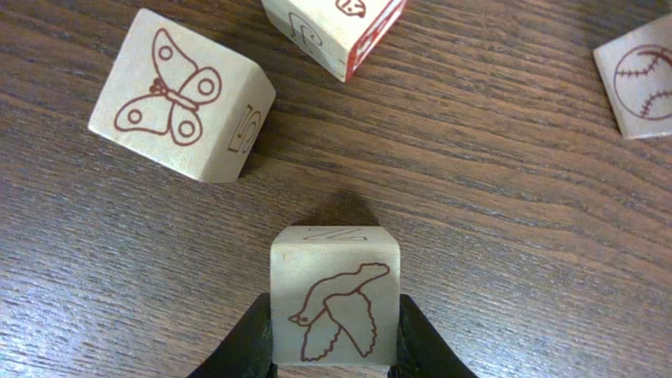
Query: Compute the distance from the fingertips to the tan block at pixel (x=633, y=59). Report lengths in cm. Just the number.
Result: 11.2
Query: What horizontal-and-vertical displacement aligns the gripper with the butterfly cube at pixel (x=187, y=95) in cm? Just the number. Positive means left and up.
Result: +3.3, +5.8
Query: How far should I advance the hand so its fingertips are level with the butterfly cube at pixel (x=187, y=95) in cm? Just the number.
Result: 0.7
